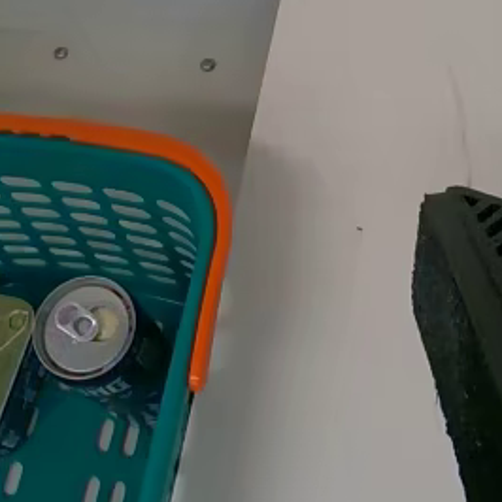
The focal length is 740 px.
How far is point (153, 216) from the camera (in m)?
0.442
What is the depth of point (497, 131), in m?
0.421
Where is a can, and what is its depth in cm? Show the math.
Position in the image: (97, 344)
Endpoints: (83, 392), (130, 298)
Span in the image = √((130 - 83)² + (392 - 298)²) = 105 px
Physical span ≈ 5.3 cm
Depth = focal length × physical span / span in the image = 740 × 5.3 / 105 = 37.4 cm
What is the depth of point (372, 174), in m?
0.417
